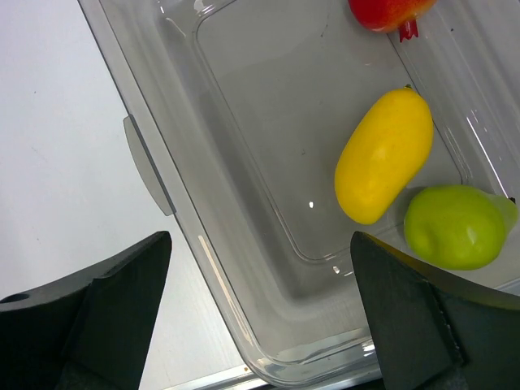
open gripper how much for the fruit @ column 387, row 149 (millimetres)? The fruit @ column 387, row 149: about 63 millimetres.
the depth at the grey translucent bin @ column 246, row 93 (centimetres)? Roughly 33.7 centimetres.
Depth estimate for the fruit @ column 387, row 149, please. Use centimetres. Approximately 25.9 centimetres.
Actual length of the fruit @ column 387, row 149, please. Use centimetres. My estimate is 11.2 centimetres.
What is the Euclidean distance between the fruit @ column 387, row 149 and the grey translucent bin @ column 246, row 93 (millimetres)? ~159 millimetres
